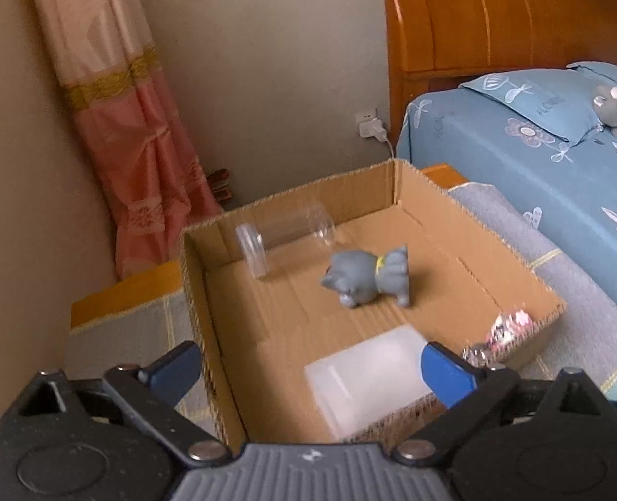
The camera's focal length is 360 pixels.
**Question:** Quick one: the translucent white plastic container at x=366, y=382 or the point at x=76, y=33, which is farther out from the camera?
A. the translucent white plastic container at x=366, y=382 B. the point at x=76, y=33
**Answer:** B

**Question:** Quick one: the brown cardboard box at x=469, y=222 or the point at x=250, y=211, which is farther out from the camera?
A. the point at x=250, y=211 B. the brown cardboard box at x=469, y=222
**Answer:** A

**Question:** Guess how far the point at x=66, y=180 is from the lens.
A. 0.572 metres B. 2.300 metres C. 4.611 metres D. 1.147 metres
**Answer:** A

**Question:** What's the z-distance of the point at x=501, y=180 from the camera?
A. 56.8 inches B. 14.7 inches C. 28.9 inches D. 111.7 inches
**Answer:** C

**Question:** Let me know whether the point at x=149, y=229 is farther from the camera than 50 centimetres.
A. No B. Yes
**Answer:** B

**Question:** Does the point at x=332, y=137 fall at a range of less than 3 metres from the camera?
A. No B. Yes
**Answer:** B

